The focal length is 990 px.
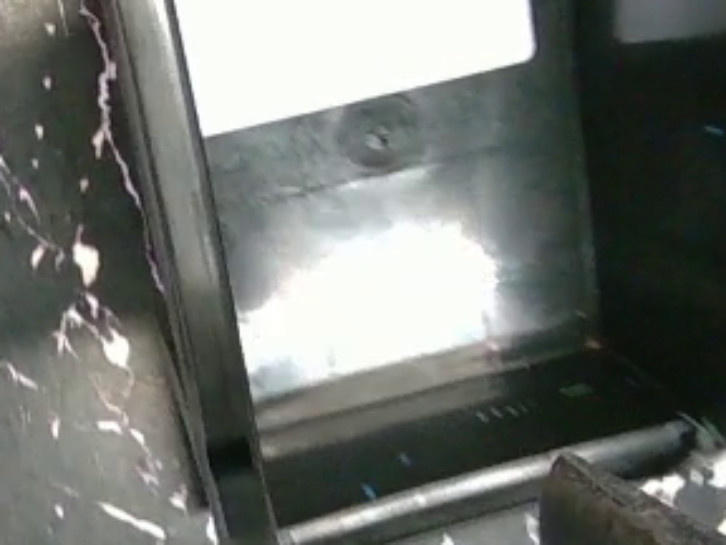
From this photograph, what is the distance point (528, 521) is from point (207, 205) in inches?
6.19

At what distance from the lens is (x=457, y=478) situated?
0.695ft

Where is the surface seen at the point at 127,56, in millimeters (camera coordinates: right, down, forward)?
(-35, -31, 144)

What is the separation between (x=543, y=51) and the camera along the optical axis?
24.1cm

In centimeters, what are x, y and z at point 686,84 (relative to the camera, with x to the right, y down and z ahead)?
(6.3, -3.7, 20.4)

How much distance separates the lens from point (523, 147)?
9.67 inches

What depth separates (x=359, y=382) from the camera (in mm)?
247

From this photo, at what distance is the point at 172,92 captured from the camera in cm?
14.6

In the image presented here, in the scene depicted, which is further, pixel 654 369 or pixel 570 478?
pixel 654 369

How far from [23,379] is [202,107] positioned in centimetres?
7.5

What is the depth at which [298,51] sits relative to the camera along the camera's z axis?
225 mm

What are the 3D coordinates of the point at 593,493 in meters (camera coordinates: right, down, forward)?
(0.029, 0.028, 0.127)

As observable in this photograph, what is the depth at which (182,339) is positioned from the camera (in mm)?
158

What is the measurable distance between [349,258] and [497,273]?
0.04 metres

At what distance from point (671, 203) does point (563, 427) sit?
5.4cm

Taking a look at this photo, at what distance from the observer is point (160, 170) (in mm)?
148

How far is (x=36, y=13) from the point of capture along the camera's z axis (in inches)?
8.18

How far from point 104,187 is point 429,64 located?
0.08m

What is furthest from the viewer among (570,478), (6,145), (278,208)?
(278,208)

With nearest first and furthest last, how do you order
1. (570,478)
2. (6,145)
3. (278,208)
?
1. (570,478)
2. (6,145)
3. (278,208)

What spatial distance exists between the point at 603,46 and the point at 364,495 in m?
0.11

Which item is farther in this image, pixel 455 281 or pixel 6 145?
pixel 455 281

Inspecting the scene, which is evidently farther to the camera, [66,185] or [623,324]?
[623,324]
